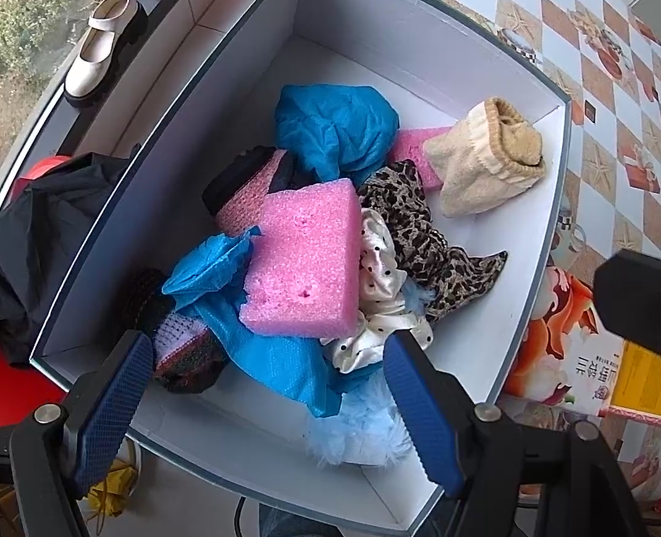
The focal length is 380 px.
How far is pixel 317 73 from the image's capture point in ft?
0.871

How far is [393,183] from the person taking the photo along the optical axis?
0.772ft

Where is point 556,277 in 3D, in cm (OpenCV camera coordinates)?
(15.5, 0.9, 22.6)

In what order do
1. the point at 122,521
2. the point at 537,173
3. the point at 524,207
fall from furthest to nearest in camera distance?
the point at 122,521 > the point at 524,207 > the point at 537,173

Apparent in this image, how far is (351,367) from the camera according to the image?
18.0cm

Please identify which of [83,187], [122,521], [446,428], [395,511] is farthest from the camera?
[122,521]

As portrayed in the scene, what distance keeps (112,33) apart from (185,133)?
57.4cm

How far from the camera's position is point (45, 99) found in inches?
21.43

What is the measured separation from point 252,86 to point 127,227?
148mm

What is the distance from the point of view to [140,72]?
0.673 m

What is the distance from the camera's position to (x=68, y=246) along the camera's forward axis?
1.188ft

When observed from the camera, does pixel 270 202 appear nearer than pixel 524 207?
Yes

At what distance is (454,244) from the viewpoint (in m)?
0.276

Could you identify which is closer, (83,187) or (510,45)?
(510,45)

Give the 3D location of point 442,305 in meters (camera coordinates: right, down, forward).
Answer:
(0.066, 0.022, 0.214)

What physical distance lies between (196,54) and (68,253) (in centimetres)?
68.0

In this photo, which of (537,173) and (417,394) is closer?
(417,394)

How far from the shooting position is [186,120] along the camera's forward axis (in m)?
0.170

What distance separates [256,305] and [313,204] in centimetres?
5.3

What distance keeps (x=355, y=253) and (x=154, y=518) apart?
90.8 cm

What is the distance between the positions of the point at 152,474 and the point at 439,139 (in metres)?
0.864

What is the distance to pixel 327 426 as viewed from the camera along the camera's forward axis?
211mm

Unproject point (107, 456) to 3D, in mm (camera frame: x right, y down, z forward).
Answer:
(-47, 44, 66)
